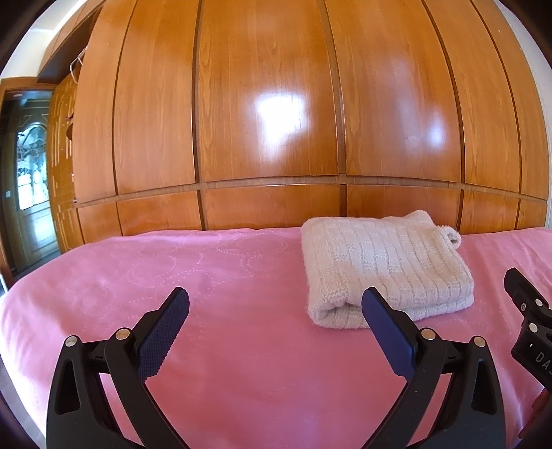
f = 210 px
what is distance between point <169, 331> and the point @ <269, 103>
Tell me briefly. 0.536 m or so.
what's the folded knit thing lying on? the pink bedspread
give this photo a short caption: folded cream knitwear on a pink bed by a wood-paneled backdrop.
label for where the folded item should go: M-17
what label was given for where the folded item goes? M-17
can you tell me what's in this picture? a folded cream knit item sits on a pink-covered bed in front of curved, glossy wood panels, with black gripper fingers in the foreground.
